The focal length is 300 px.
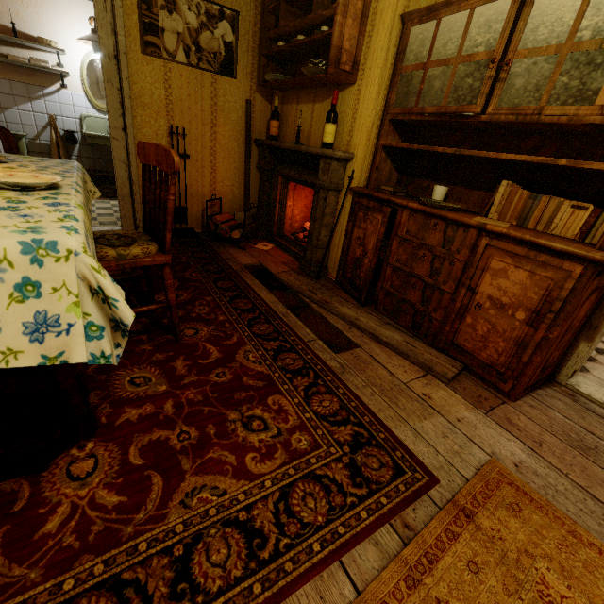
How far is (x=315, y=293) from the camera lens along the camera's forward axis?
9.12 feet

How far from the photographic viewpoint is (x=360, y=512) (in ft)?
3.77

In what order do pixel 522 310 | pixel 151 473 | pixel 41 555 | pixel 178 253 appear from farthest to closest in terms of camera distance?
pixel 178 253, pixel 522 310, pixel 151 473, pixel 41 555

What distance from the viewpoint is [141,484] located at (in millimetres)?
1127

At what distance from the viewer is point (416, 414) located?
166 centimetres

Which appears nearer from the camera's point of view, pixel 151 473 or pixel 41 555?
pixel 41 555

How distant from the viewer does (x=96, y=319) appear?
97 cm

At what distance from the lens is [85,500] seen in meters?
1.05

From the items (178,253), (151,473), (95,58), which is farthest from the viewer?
(95,58)

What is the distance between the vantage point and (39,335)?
0.84 metres

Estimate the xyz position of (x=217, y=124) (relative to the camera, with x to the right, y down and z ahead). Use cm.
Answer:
(-101, -212, 361)

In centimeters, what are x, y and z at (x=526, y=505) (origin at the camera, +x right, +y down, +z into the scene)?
(94, 85, 127)

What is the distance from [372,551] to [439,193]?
2368 millimetres

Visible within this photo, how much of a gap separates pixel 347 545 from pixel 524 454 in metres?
1.08

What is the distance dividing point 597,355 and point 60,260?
12.1 feet

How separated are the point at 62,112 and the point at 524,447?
694cm

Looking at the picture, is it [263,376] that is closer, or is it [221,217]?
[263,376]

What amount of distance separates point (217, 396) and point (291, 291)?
4.93 ft

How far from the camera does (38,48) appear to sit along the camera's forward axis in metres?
4.33

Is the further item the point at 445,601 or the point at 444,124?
the point at 444,124

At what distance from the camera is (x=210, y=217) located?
12.4 ft

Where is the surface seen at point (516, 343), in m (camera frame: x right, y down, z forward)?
(1.29, 0.25, 1.82)

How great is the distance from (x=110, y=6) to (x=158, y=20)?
15.5 inches
